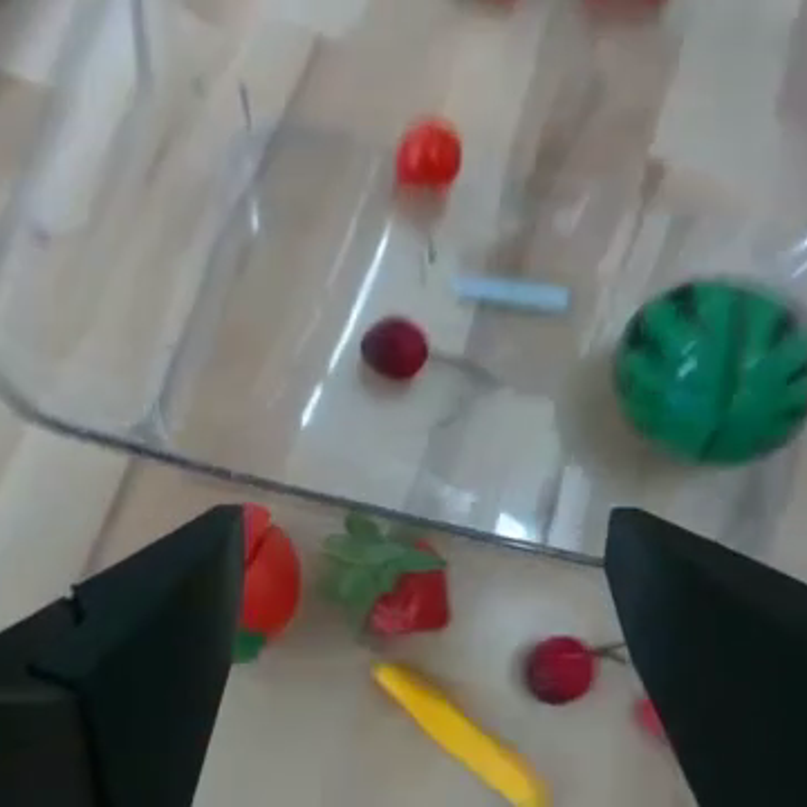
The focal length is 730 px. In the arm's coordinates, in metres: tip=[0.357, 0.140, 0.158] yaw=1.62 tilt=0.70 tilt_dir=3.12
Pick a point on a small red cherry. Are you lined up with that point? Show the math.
Small red cherry: pixel (393, 344)
Spot straight below the gripper: (376, 607)
Gap right in the image: about 0.006 m
Gap up in the image: about 0.087 m
Image right, in the arm's axes = (cos(yaw), sin(yaw)) = (cos(1.62), sin(1.62)) = (-0.049, 0.999)
Image up, in the arm's axes = (-sin(yaw), cos(yaw)) = (-0.999, -0.049)
Move = gap right * image right + gap up * image up = 0.006 * (-0.049, 0.999) + 0.087 * (-0.999, -0.049) = (-0.087, 0.002) m
Target = tip + move = (0.357, 0.140) + (-0.087, 0.002) = (0.270, 0.142) m
Length of the move = sqrt((-0.087)^2 + 0.002^2) = 0.087 m
Lined up (within 0.02 m)? 0.087 >= 0.02, so no
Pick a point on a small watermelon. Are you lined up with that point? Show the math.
Small watermelon: pixel (718, 355)
Spot straight below the gripper: (376, 607)
Gap right in the image: about 0.102 m
Gap up in the image: about 0.070 m
Image right, in the arm's axes = (cos(yaw), sin(yaw)) = (cos(1.62), sin(1.62)) = (-0.049, 0.999)
Image up, in the arm's axes = (-sin(yaw), cos(yaw)) = (-0.999, -0.049)
Move = gap right * image right + gap up * image up = 0.102 * (-0.049, 0.999) + 0.070 * (-0.999, -0.049) = (-0.075, 0.098) m
Target = tip + move = (0.357, 0.140) + (-0.075, 0.098) = (0.282, 0.238) m
Length of the move = sqrt((-0.075)^2 + 0.098^2) = 0.123 m
Lined up (within 0.02 m)? 0.123 >= 0.02, so no
